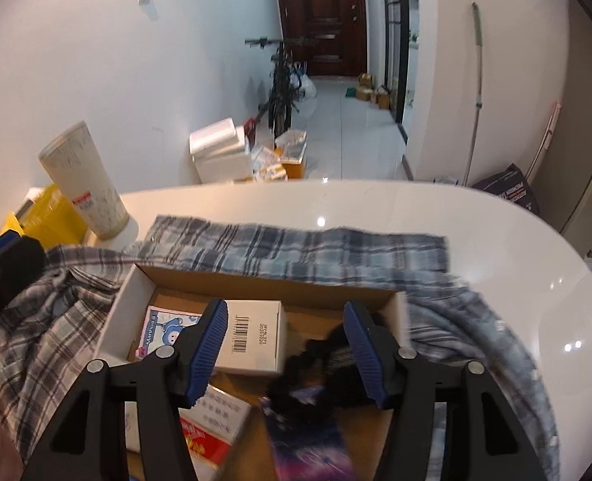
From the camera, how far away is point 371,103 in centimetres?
240.6

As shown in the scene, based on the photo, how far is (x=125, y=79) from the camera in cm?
64.1

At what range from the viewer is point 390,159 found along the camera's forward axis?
1668 millimetres

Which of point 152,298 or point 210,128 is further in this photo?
point 210,128

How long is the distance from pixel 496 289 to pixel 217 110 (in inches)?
66.71

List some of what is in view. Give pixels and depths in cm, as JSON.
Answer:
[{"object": "white barcoded carton", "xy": [252, 341], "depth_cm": 15.3}, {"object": "shallow cardboard box", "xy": [266, 284], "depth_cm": 19.4}]

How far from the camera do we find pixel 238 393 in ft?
0.545

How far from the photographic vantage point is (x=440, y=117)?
101.8 centimetres

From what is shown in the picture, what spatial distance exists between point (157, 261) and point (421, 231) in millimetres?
306

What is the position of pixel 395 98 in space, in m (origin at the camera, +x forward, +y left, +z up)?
(1.987, -0.962, 1.342)

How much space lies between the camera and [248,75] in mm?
1836

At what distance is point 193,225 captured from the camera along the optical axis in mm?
294

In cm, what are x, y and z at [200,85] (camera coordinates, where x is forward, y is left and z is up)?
(117.4, 54.2, 90.1)

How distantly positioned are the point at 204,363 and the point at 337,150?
187.8cm

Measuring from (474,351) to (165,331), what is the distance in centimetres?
25.5

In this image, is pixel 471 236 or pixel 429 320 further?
pixel 471 236

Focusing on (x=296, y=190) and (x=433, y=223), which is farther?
(x=296, y=190)

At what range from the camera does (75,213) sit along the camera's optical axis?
0.936ft
